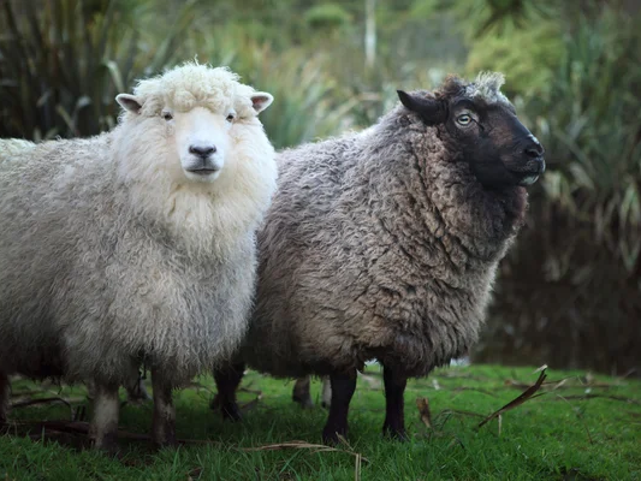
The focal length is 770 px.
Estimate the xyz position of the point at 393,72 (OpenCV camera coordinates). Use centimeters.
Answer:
(144, -329, 1503)

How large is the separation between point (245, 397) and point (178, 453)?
207 cm

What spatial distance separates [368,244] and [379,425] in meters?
1.32

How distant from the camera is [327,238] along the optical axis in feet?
14.5

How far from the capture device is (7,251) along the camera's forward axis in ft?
13.5

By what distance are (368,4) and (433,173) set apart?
23.2m

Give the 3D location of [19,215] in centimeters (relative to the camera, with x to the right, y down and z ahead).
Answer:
(-164, -13, 418)

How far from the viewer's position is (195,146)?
3671mm

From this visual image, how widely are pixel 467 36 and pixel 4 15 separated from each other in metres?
12.4

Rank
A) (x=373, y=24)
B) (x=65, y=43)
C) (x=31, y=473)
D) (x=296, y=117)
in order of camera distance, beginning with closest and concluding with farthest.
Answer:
1. (x=31, y=473)
2. (x=65, y=43)
3. (x=296, y=117)
4. (x=373, y=24)

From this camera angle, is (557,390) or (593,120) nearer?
(557,390)

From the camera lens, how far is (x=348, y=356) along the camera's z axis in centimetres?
423

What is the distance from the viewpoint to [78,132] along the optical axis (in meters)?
7.20

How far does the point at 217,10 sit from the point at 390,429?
21983mm

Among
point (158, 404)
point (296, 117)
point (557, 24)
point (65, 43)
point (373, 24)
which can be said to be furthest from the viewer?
point (373, 24)

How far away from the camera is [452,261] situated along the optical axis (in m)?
4.32

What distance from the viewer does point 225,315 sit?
400cm

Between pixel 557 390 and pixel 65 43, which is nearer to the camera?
pixel 557 390

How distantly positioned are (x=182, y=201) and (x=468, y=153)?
1.65 m

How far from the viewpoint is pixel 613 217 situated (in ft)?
32.2

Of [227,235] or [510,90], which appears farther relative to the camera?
[510,90]

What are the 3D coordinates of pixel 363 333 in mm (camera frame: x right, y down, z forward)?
(236, 508, 4178)

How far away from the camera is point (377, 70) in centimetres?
1426
